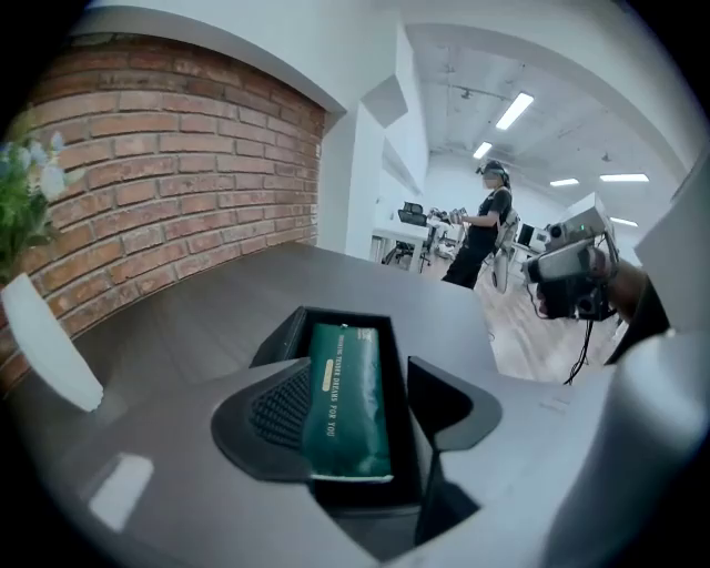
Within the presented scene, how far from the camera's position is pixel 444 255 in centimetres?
332.8

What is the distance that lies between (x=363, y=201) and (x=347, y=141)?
0.330 m

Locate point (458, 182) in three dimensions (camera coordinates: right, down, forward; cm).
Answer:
(290.0, -281.5, 391.0)

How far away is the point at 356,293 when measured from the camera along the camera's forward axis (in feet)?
1.411

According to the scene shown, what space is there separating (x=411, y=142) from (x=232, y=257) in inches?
90.67

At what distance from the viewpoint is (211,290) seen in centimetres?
34.2

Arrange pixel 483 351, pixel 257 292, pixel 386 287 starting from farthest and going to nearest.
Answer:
pixel 386 287 → pixel 257 292 → pixel 483 351

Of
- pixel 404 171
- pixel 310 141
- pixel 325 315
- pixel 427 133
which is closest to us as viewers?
pixel 325 315

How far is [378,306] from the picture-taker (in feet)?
1.288

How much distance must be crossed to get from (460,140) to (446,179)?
1171 mm

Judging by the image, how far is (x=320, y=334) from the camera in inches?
7.23

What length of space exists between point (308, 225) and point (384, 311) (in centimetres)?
64.6

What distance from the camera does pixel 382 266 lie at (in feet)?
2.011

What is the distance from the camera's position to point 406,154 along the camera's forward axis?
1619 millimetres

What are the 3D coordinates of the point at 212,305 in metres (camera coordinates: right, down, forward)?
(-0.314, 0.053, 0.298)

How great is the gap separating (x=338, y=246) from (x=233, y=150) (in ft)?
2.095

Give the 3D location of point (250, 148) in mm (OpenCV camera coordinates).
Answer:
(-348, -439, 408)

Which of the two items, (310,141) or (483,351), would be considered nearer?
(483,351)

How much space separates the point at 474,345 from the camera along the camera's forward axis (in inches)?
11.93

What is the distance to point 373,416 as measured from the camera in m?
0.115

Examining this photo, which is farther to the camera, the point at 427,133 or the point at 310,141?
the point at 427,133

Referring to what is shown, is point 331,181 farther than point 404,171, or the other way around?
point 404,171

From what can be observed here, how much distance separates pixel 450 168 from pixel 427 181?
788 millimetres
